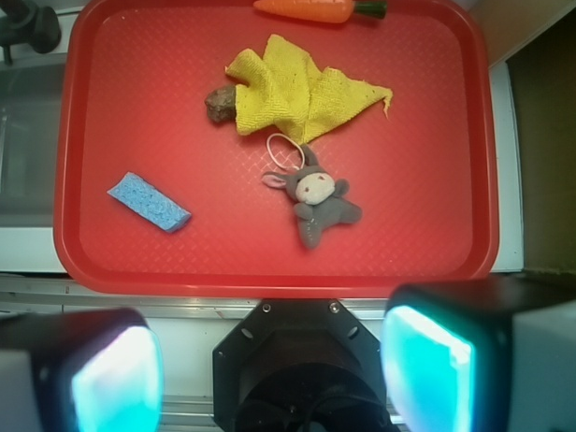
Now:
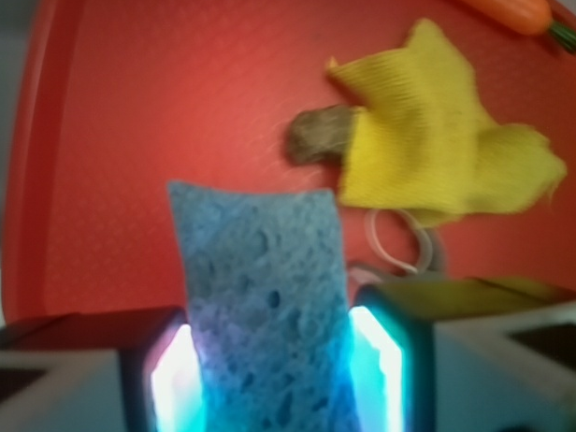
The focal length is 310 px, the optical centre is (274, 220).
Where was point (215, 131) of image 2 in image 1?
[170, 118]
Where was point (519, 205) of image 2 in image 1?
[347, 114]
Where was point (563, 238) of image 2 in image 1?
[410, 137]
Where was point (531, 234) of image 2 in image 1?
[382, 138]
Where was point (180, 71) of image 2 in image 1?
[147, 91]
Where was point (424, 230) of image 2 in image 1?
[299, 145]
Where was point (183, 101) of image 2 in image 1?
[151, 106]
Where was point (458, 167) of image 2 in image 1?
[294, 98]
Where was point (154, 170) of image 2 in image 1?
[140, 145]
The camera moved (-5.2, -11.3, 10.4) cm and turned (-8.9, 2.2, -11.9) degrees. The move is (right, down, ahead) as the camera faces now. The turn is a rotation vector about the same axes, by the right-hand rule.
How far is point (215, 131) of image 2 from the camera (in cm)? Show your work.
Same point in image 1: (170, 118)
Lens distortion: small
With the camera's turn undone = (170, 118) rotated by (8.9, -2.2, 11.9) degrees = (179, 37)
Shift in y = 37 - 131 = -94 px
Pixels from centre = 37 - 220 = -183 px
Depth = (focal length × move down - pixels from centre × move ahead) / shift = (310 × (-11.3) - (-183) × 10.4) / (-94) = (-3503 - (-1903.2)) / (-94) = -1599.8 / (-94) = 17.0 cm
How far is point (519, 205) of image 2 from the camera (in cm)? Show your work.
Same point in image 1: (347, 114)
Lens distortion: too large to triangulate
Depth by eye ≈ 15.4 cm
